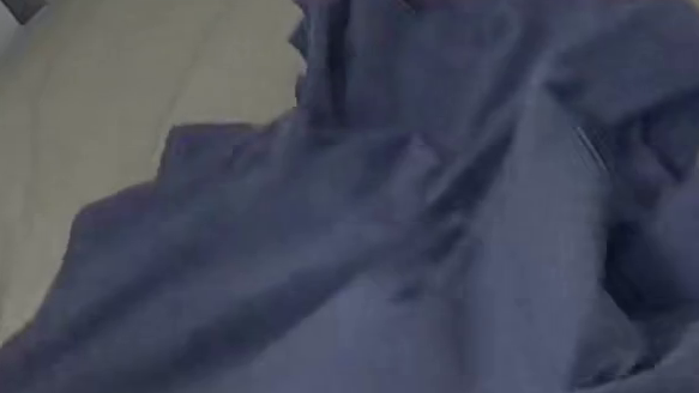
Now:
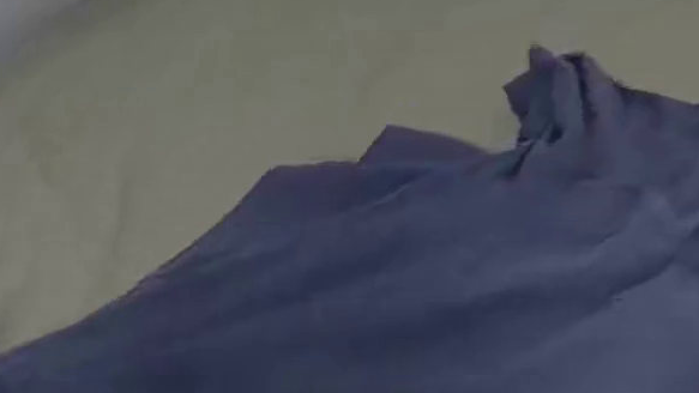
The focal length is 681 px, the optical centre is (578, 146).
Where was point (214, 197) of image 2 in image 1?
[51, 259]
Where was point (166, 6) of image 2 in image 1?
[67, 34]
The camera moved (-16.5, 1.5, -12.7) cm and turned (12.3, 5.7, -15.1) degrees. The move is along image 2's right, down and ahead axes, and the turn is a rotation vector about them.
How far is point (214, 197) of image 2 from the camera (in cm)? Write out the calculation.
Same point in image 1: (51, 259)
Lens distortion: too large to triangulate
Estimated depth ≈ 46.9 cm
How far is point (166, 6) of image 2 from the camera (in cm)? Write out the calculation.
Same point in image 1: (67, 34)
Lens distortion: too large to triangulate
Estimated depth ≈ 92.3 cm
